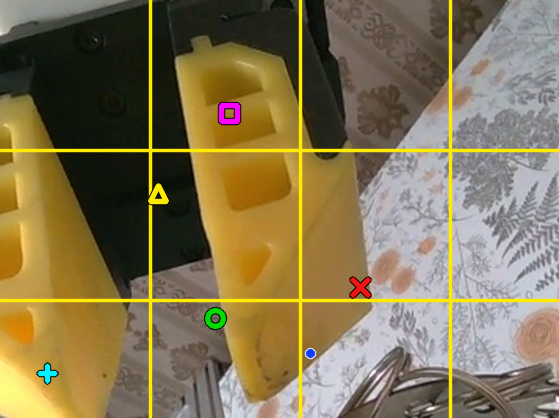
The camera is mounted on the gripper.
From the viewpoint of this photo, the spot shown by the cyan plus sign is 3.3 inches away.
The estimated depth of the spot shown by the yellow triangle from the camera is 6.1 inches.
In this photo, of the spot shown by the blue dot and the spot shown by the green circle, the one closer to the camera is the spot shown by the blue dot.
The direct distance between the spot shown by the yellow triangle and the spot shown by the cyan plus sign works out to 3.0 inches.
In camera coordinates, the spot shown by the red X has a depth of 4.2 inches.
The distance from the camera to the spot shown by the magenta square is 4.2 inches.
